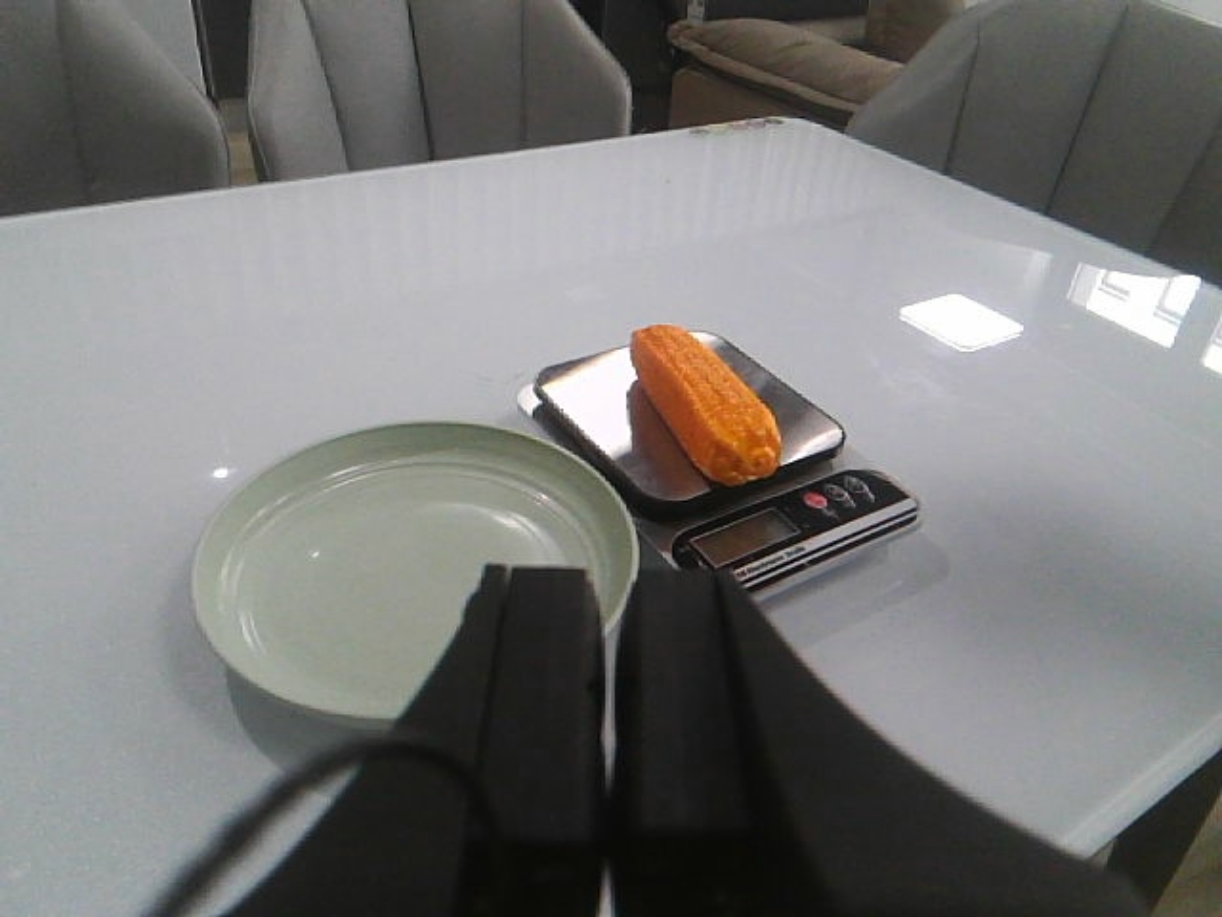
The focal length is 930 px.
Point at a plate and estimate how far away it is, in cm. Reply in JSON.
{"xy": [337, 572], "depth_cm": 44.6}
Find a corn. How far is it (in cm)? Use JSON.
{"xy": [728, 430], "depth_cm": 45.0}
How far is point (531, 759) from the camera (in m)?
0.080
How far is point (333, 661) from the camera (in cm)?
40.0
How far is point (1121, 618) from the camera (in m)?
0.469
